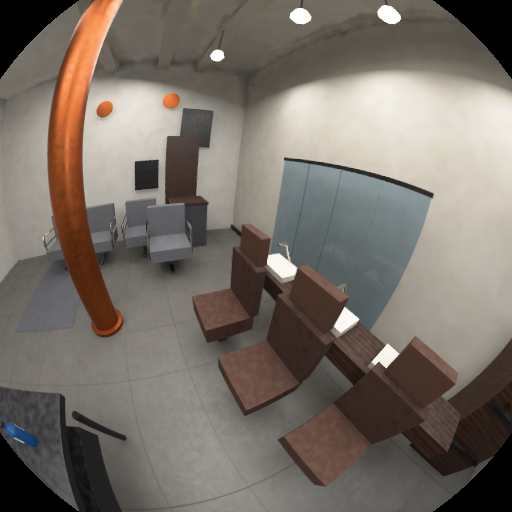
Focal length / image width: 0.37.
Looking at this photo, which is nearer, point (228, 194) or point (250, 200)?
point (250, 200)

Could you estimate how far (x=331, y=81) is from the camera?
1.519 m

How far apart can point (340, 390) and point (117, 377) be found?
212.5 centimetres

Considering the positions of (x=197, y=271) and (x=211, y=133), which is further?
(x=211, y=133)

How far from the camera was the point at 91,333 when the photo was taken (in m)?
1.435

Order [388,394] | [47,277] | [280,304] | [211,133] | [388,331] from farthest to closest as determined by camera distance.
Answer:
1. [211,133]
2. [47,277]
3. [388,331]
4. [280,304]
5. [388,394]

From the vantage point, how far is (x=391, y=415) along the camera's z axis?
1.699 ft

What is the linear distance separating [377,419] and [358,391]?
0.232 m

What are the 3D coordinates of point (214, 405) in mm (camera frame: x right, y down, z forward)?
(-344, 1239, 1182)

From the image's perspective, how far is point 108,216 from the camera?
261.4 cm

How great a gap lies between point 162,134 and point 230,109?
1.589 m

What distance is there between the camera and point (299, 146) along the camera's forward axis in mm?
2331

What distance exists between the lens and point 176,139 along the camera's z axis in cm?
304.1

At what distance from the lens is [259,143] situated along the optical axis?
316.6 cm

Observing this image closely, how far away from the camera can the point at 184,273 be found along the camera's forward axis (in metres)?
2.789

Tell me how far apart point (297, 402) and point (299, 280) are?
3.905 feet

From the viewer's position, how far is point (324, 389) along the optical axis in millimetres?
1382

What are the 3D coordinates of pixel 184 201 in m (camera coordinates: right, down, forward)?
(-1.336, -1.019, 3.232)

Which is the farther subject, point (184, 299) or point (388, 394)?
point (184, 299)

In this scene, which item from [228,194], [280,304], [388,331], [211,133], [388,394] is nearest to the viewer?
[388,394]

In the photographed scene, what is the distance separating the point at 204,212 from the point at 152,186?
1.326m

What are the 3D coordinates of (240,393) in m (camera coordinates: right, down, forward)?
(-0.096, 0.852, 0.943)

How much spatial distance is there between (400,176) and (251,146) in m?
3.006
